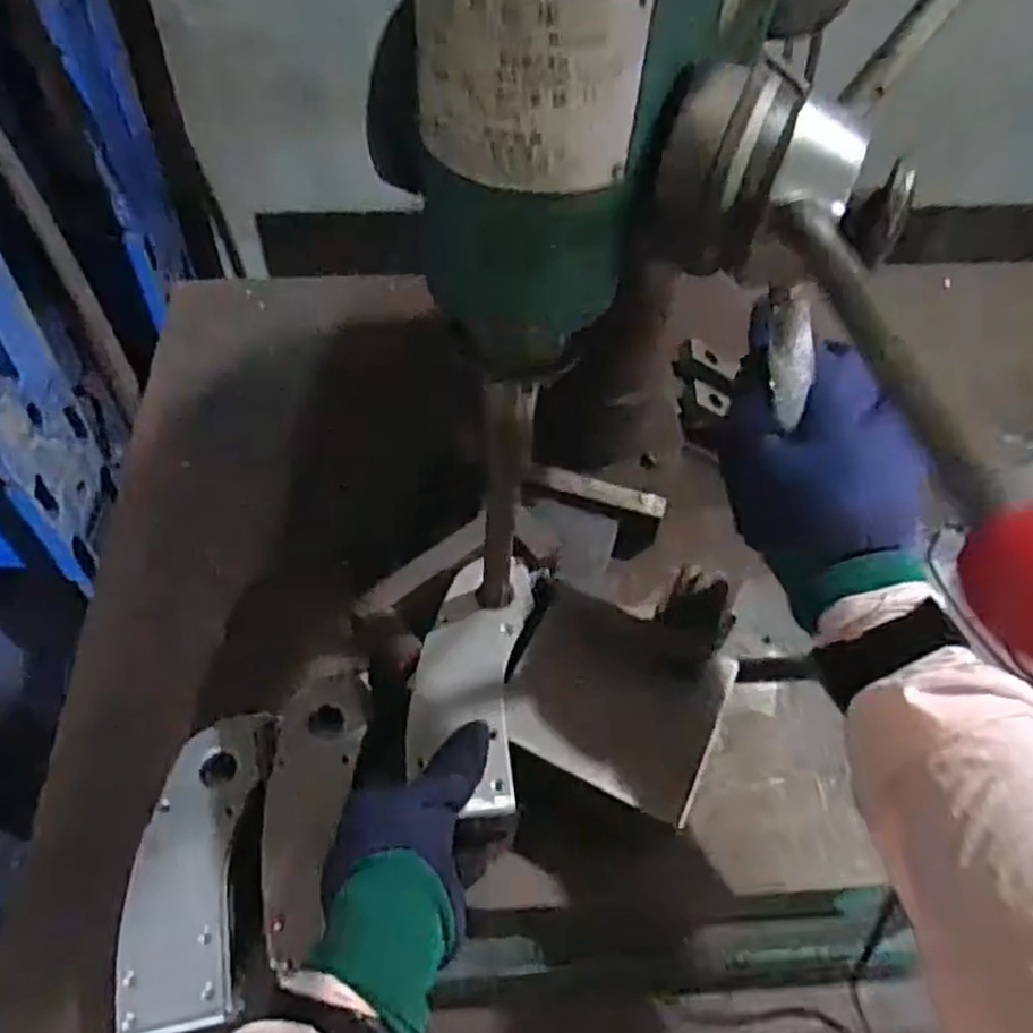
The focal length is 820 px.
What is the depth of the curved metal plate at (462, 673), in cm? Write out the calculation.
Endpoints: (514, 565), (490, 818)
Real size ~ 16.1 cm
Size in pixels = sqrt((514 - 490)**2 + (818 - 565)**2) = 254 px
Depth = focal length * real size / size in pixels = 820 * 16.1 / 254 = 52.0 cm
